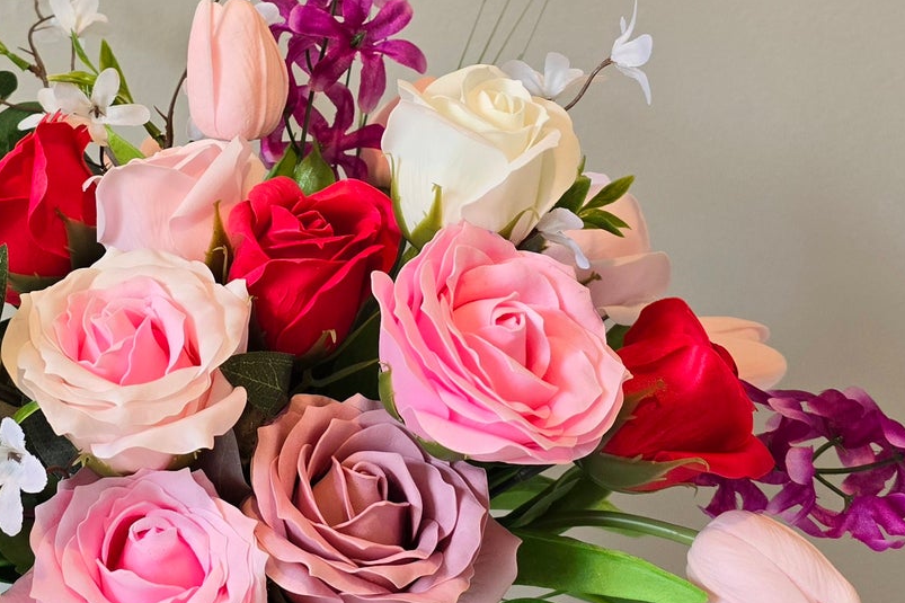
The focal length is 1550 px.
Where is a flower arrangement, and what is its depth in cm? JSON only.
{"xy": [244, 481], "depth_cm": 46.1}
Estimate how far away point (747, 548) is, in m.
0.456
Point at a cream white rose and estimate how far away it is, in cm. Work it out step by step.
Position in the image: (132, 356)
Edge pixels: (2, 351), (237, 353)
Apparent size = sqrt((237 - 2)^2 + (353 - 351)^2) = 235 px
True size ≈ 6.3 cm
Depth = focal length * true size / apparent size = 1550 * 6.3 / 235 = 41.6 cm
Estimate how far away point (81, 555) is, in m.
0.427
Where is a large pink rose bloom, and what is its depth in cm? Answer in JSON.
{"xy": [372, 543], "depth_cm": 43.1}
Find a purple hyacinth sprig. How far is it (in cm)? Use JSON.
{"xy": [852, 466], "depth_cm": 50.9}
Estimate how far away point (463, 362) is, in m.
0.412
